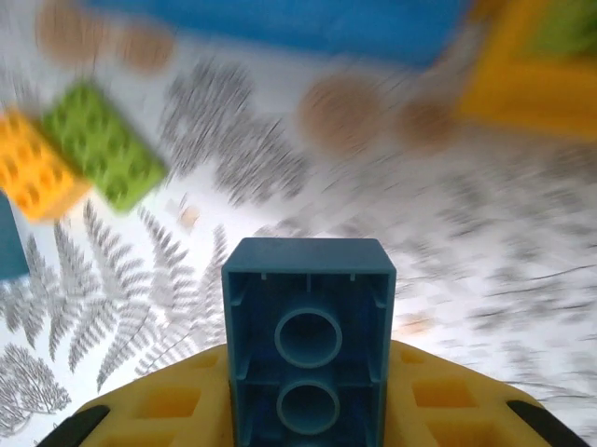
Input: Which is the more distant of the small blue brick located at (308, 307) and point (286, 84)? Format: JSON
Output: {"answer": "point (286, 84)"}
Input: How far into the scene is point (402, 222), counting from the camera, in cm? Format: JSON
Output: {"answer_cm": 18.1}
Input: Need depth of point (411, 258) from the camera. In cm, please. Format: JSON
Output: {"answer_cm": 18.2}
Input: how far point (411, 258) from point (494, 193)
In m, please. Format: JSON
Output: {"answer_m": 0.051}
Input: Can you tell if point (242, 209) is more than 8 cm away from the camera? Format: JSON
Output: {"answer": true}
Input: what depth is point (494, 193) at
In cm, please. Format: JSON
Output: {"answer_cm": 17.7}
